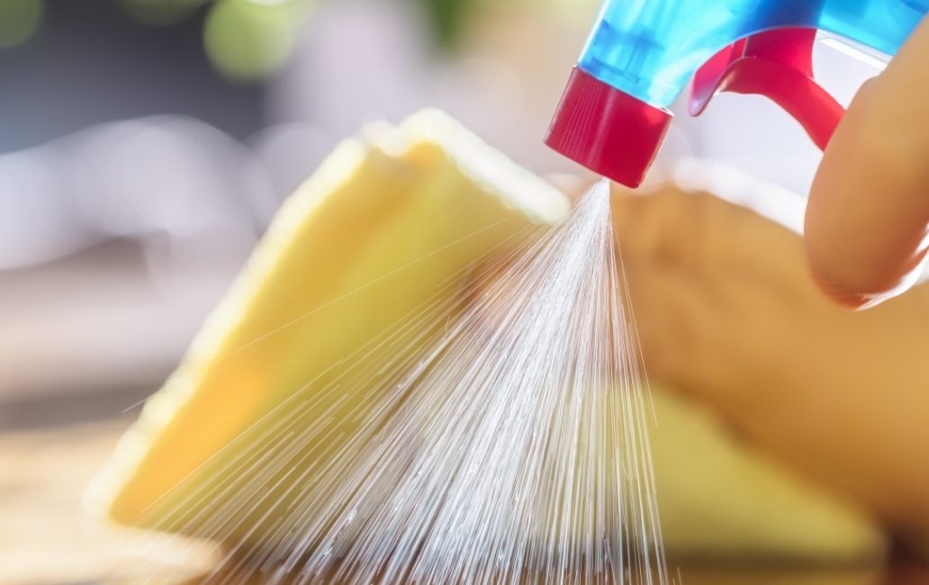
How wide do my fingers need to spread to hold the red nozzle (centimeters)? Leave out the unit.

2

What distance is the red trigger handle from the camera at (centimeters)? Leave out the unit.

16

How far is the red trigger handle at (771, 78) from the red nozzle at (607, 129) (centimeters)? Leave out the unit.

3

